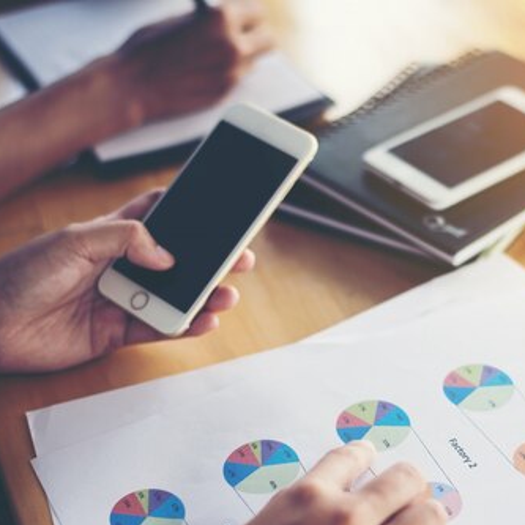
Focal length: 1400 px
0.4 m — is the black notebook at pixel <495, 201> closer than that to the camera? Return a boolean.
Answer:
false
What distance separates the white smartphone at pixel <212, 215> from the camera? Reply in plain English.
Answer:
0.735 m from the camera.
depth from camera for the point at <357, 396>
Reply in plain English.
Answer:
Looks like 0.697 m.
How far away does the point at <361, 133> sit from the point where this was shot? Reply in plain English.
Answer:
0.841 m from the camera.
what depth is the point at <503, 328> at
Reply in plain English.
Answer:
Depth: 0.734 m.
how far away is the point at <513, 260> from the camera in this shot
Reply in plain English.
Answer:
Close to 0.789 m.
